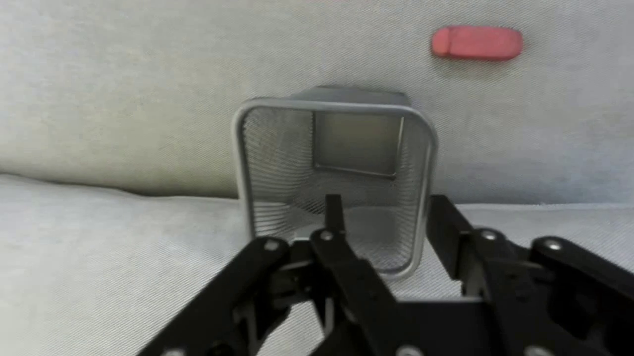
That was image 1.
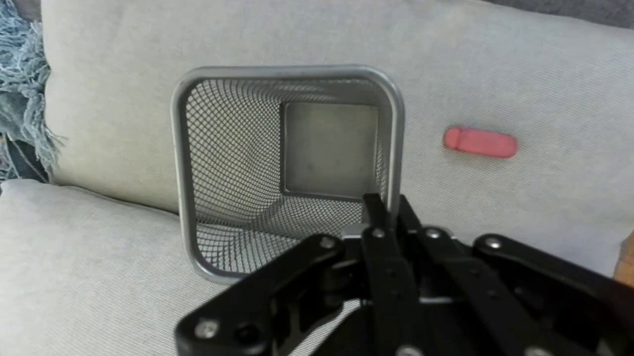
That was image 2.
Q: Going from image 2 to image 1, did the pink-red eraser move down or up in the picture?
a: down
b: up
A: b
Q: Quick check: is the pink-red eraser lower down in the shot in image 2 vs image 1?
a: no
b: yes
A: b
